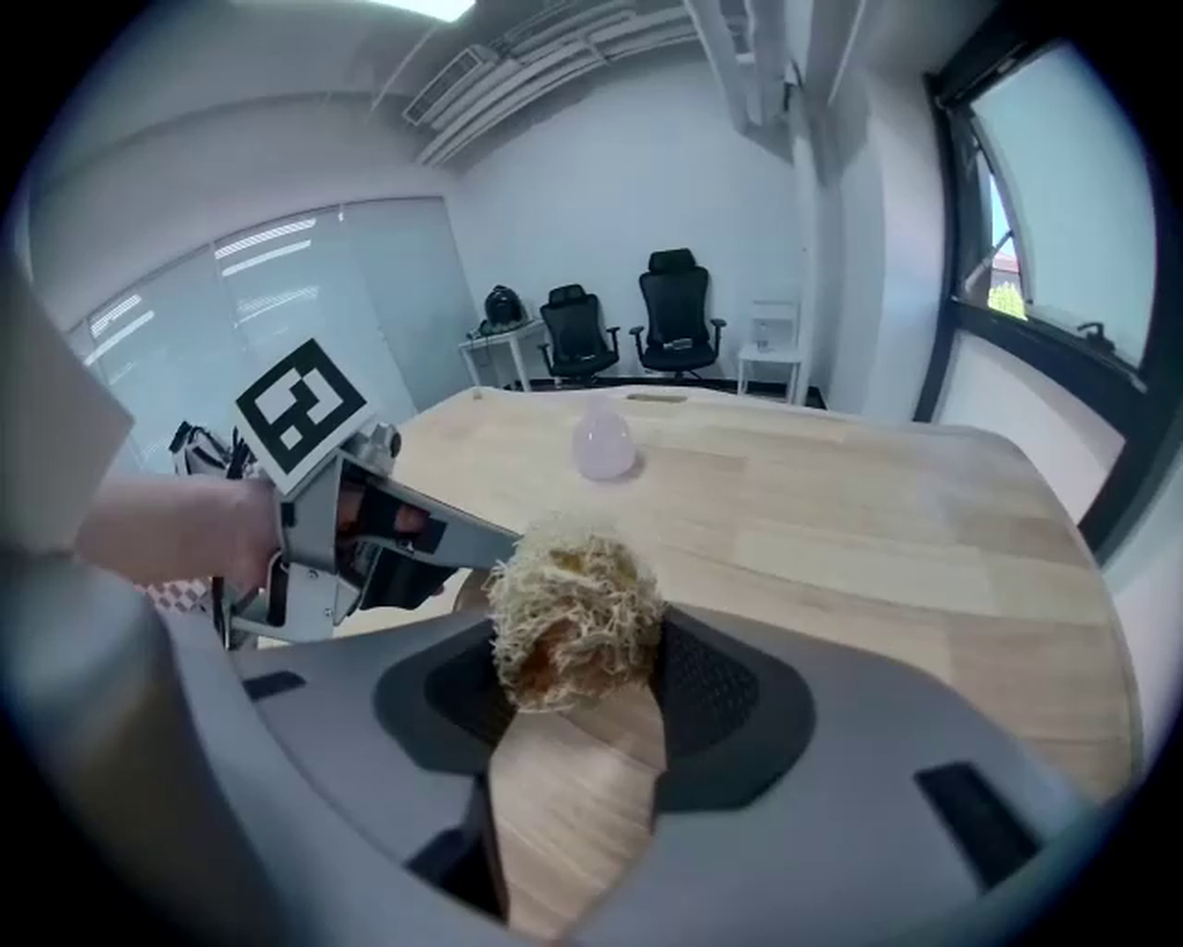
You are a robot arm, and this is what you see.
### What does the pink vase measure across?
7 cm

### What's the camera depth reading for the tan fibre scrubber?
7 cm

